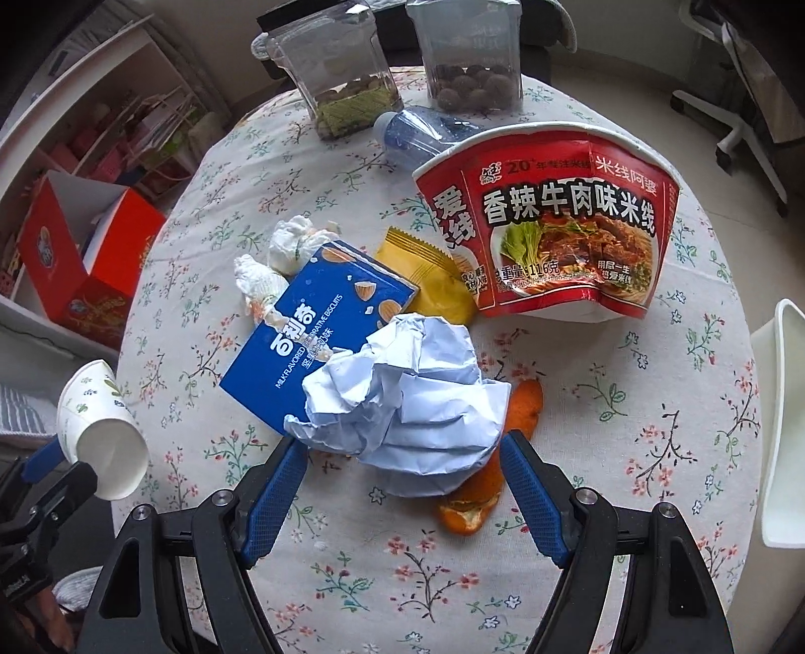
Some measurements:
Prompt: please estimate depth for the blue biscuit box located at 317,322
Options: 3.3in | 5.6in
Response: 5.6in

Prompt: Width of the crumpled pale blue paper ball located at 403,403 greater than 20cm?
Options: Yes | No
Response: No

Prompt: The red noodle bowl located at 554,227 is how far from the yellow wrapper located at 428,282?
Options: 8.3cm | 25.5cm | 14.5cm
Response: 8.3cm

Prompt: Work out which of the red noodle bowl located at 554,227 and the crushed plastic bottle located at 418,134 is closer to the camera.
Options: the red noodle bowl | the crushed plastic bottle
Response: the red noodle bowl

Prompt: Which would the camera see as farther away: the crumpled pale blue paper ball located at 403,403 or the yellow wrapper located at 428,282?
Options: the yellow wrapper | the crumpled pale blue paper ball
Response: the yellow wrapper

